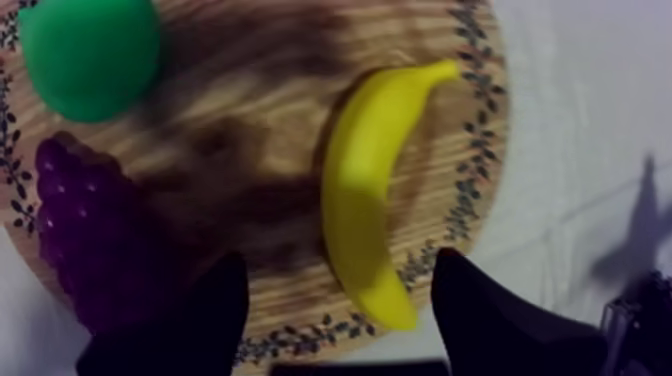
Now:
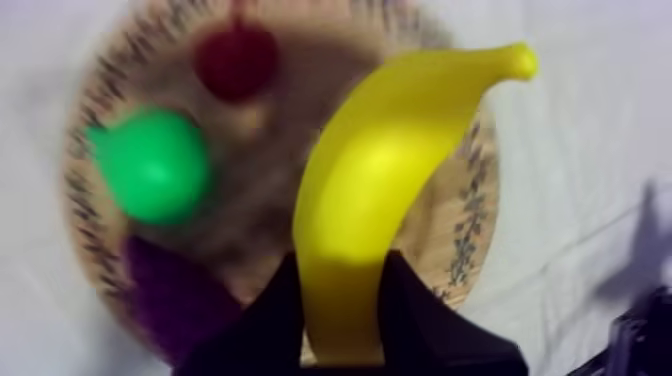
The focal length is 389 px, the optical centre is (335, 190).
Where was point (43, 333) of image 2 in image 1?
out of view
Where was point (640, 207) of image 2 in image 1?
[640, 181]
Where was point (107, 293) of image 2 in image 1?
[15, 225]
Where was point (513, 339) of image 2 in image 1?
hidden
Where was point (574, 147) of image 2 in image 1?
[583, 100]
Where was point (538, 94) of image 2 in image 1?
[549, 35]
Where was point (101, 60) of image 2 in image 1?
out of view
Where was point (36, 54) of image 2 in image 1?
out of view
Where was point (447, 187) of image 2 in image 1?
[449, 115]
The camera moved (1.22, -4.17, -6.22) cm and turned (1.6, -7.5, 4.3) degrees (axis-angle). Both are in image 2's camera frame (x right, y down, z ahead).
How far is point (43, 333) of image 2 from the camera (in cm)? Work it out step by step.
Match in image 1: out of view, so can't triangulate
Depth by eye ≈ 27.1 cm
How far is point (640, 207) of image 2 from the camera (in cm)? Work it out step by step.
Match in image 1: (640, 181)
Lens distortion: too large to triangulate
Depth by eye ≈ 30.6 cm
